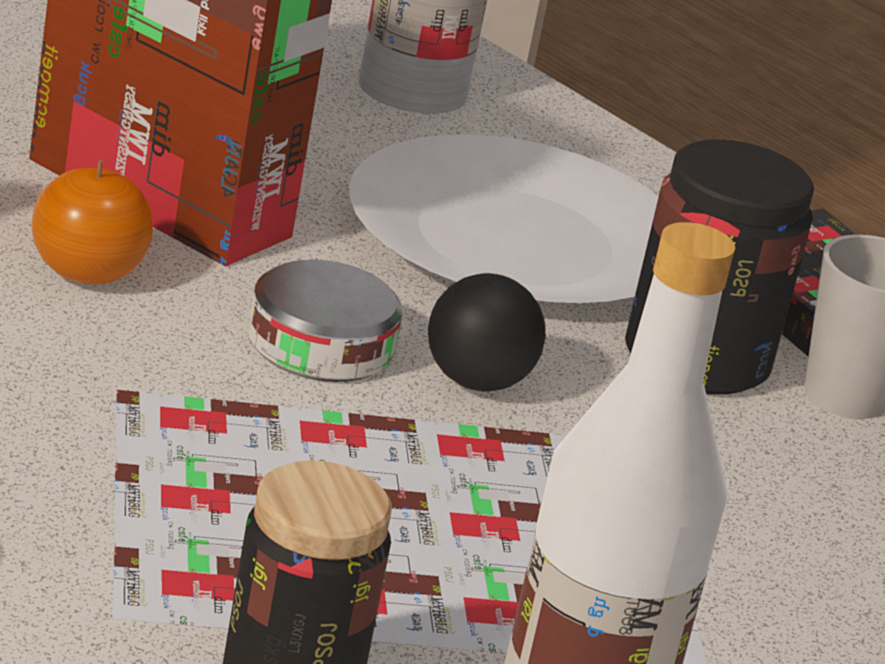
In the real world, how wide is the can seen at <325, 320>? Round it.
8 centimetres
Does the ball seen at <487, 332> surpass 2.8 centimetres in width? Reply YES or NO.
YES
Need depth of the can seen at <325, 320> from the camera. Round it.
159 centimetres
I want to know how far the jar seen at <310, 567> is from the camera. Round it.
128 centimetres
